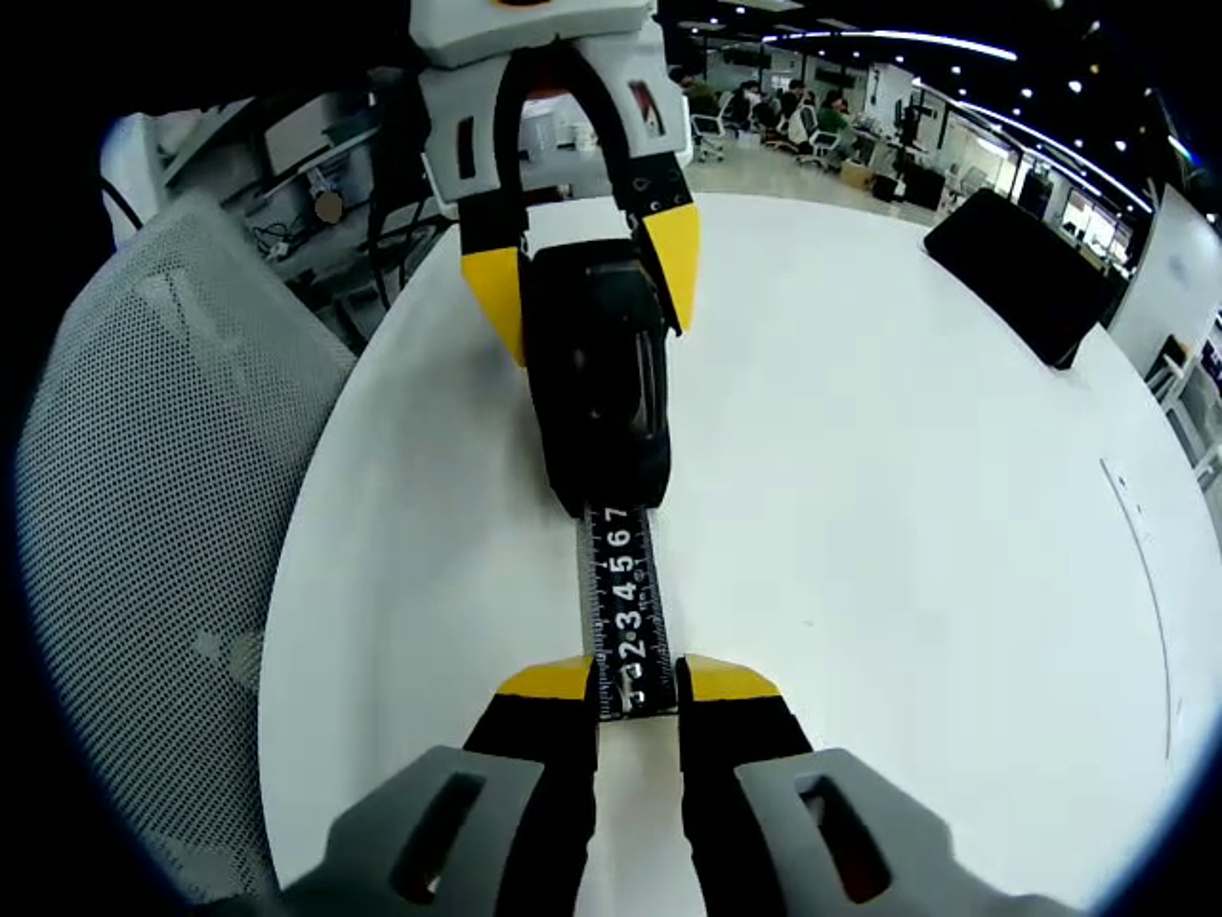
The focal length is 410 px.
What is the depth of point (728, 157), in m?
3.33
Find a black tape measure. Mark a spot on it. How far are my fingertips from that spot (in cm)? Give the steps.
Where the fingertips would meet: at (637, 655), depth: about 12.5 cm
Black tape measure: at (631, 644), depth: about 11.4 cm
Forward = object depth - fingertip depth = 11.4 - 12.5 = -1.1 cm
Right of the fingertips: about -0.2 cm
Down from the fingertips: about -0.9 cm
Straight-line distance = sqrt(forward^2 + right^2 + down^2) = sqrt((-1.1)^2 + (-0.2)^2 + (-0.9)^2) = 1.4 cm
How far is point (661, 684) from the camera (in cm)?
10.6
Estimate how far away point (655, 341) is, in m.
0.12
